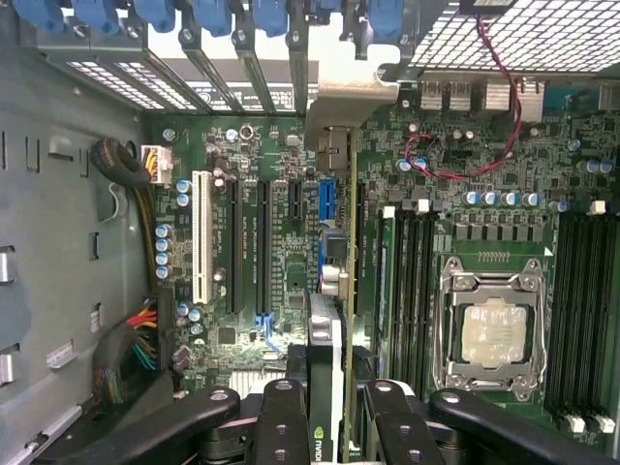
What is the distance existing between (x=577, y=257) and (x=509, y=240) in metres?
0.048

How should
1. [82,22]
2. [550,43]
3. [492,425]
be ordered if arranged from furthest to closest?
[550,43], [82,22], [492,425]

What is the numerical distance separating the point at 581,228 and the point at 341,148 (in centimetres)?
21.1

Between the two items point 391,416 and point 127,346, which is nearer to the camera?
point 391,416

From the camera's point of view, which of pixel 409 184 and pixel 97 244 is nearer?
pixel 97 244

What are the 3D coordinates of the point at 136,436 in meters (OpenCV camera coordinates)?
(-0.037, 0.043, 0.080)

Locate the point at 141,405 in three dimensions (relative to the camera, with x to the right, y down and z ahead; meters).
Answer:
(-0.090, 0.091, 0.204)

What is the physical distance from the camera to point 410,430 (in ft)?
0.272

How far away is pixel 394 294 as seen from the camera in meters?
0.260

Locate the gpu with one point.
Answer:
(325,339)

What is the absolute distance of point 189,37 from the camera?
14.2 centimetres

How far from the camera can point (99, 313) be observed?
0.675 feet

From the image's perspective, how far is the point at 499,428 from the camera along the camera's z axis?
0.282 feet

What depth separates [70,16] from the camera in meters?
0.138

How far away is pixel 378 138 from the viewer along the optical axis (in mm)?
253

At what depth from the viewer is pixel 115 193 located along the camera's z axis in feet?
0.696

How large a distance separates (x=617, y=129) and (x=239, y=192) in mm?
257

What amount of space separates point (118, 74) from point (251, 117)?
0.094m
